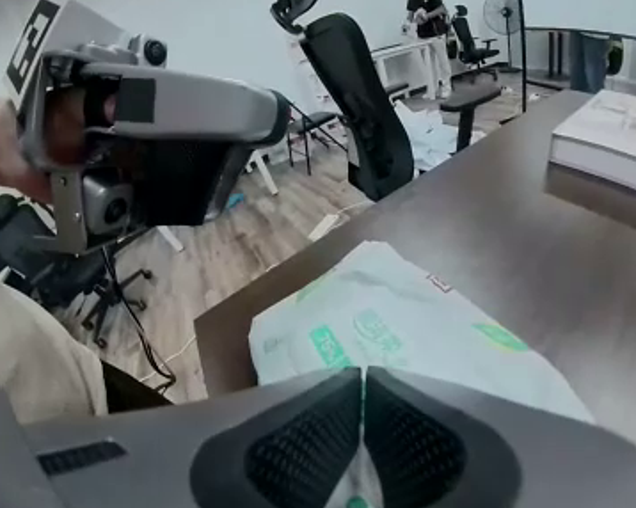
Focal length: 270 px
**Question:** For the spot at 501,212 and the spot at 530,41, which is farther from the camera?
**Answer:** The spot at 530,41.

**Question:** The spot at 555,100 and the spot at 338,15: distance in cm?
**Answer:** 55 centimetres.

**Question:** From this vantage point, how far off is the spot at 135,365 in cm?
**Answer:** 134 centimetres.

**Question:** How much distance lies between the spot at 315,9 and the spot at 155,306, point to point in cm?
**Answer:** 322 centimetres.

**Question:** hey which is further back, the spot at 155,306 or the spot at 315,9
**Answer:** The spot at 315,9.

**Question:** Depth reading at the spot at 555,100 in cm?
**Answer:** 35 centimetres.

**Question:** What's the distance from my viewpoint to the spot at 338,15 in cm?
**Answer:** 53 centimetres.

